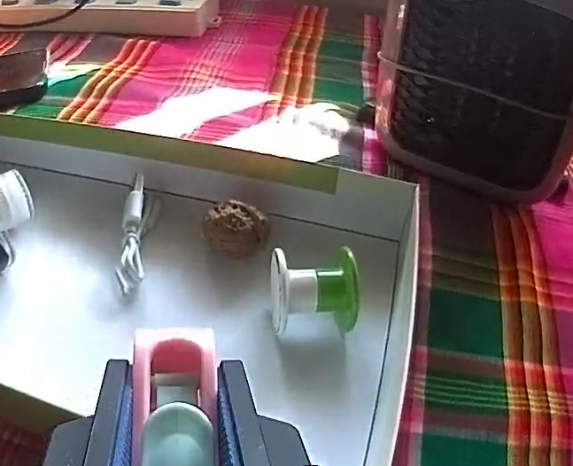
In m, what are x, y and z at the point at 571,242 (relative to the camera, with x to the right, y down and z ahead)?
(0.166, 0.005, 0.283)

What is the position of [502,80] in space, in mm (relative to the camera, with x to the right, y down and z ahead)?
(111, -75, 252)

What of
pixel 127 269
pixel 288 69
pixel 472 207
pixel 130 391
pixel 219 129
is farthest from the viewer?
pixel 288 69

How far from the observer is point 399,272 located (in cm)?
23.8

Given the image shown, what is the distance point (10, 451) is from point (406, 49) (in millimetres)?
257

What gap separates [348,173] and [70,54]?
0.285 m

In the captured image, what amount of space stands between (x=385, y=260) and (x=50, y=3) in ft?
1.270

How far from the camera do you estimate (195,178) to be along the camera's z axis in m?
0.265

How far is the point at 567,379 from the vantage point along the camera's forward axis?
21.5 centimetres

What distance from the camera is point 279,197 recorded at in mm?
262

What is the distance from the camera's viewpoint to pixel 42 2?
0.438m

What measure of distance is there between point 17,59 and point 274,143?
0.220 m

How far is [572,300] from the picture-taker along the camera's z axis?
251 mm

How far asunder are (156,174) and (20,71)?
0.177 meters

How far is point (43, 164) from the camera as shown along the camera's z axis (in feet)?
0.916

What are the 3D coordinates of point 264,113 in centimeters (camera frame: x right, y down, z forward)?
(-1.3, -7.6, 34.5)

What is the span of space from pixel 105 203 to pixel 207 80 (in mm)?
148

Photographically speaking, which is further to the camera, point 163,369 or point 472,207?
point 472,207

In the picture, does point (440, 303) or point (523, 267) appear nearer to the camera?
point (440, 303)

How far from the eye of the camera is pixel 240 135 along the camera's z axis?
1.066 feet

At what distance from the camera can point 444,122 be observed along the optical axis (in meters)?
0.278

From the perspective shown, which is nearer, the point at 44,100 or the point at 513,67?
the point at 513,67

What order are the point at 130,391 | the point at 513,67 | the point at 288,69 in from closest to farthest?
the point at 130,391 → the point at 513,67 → the point at 288,69
